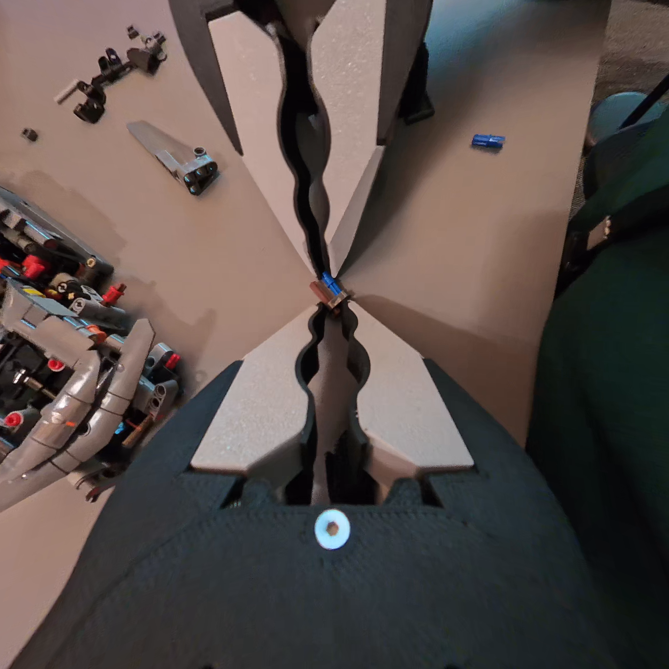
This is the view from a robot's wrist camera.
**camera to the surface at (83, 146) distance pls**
about 20.6 cm

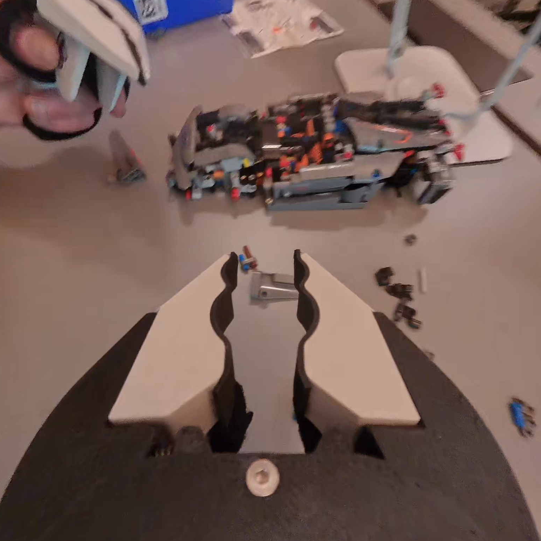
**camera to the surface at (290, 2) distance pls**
about 48.6 cm

